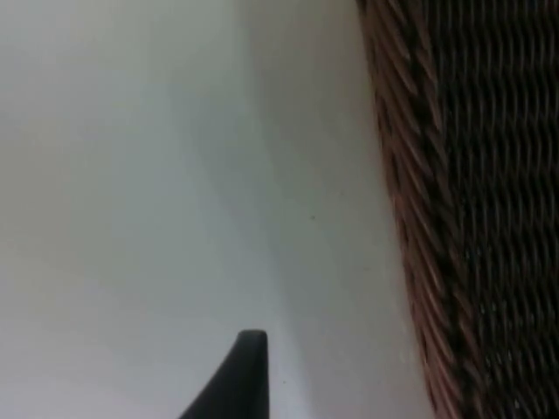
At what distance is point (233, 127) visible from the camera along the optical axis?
22.7cm

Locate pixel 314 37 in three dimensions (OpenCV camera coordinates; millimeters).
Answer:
(14, -81, 238)

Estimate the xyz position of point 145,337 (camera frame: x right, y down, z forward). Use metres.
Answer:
(-0.055, 0.047, 0.214)

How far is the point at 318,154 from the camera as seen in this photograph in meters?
0.235

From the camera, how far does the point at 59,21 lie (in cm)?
21.4

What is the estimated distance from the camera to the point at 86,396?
208mm

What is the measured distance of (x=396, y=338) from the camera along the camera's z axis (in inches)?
9.36

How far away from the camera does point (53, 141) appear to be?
211 mm

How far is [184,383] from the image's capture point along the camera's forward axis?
0.710 ft

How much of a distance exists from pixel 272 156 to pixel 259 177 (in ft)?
0.035

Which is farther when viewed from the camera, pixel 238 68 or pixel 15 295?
pixel 238 68

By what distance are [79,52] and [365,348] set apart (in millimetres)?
171

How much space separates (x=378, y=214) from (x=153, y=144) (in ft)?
0.334

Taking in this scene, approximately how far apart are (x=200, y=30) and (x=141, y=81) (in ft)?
0.110

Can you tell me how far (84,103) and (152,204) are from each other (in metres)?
0.048

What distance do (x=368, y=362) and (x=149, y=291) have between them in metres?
0.098

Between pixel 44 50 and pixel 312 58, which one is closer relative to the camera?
pixel 44 50

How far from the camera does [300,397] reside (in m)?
0.227

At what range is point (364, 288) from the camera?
236mm

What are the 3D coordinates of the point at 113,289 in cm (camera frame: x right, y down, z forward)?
(-6.7, 2.8, 21.3)
